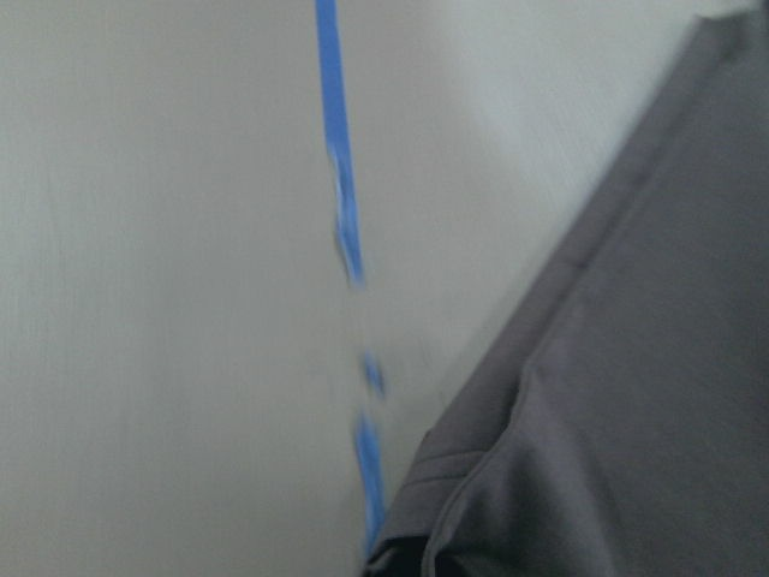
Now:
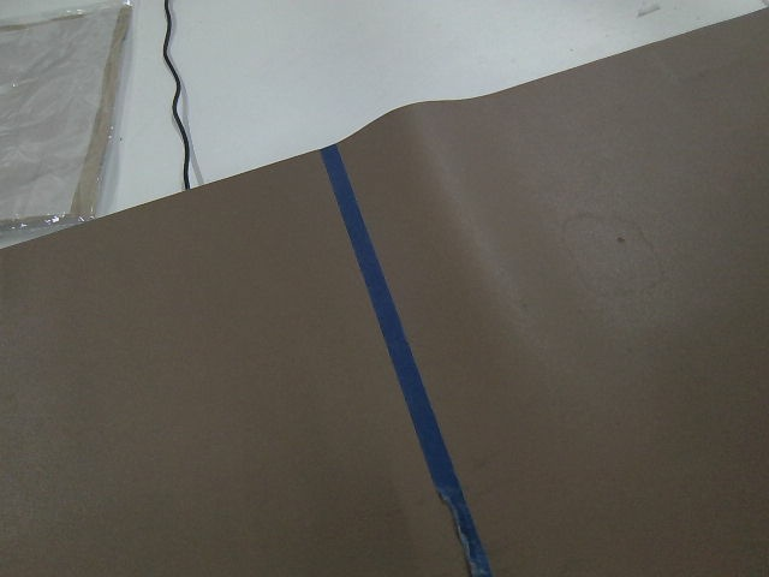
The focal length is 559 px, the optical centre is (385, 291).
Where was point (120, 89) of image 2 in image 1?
out of view
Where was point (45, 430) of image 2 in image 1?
out of view
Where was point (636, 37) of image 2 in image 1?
out of view
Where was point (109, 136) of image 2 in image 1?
out of view
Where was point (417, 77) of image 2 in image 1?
out of view
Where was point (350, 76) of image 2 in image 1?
out of view
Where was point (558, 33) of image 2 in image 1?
out of view
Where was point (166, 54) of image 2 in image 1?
out of view
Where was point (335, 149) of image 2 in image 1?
out of view
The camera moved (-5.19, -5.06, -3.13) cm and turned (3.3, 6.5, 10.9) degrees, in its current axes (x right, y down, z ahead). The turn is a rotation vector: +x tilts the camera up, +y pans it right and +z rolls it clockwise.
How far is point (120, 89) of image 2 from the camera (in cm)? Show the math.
Match in image 1: out of view, so can't triangulate
Depth by eye ≈ 52.5 cm
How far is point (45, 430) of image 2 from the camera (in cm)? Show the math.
Match in image 1: out of view, so can't triangulate
Depth by eye ≈ 26.7 cm
